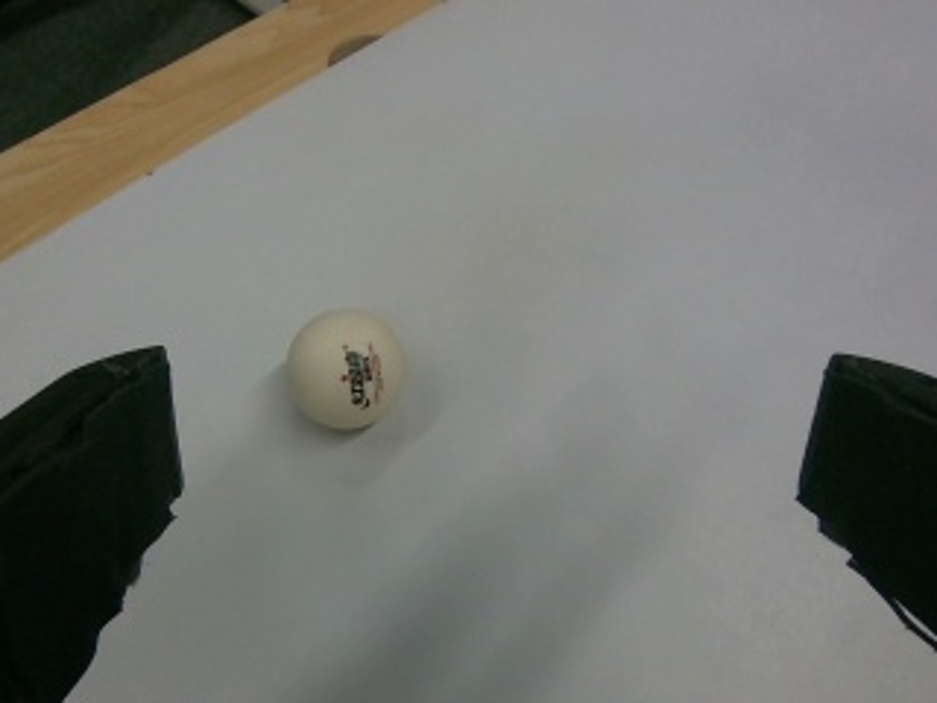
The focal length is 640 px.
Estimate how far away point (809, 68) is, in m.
0.335
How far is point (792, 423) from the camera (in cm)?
22.6
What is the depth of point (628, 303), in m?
0.255
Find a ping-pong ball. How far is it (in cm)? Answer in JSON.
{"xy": [346, 355], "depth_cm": 19.9}
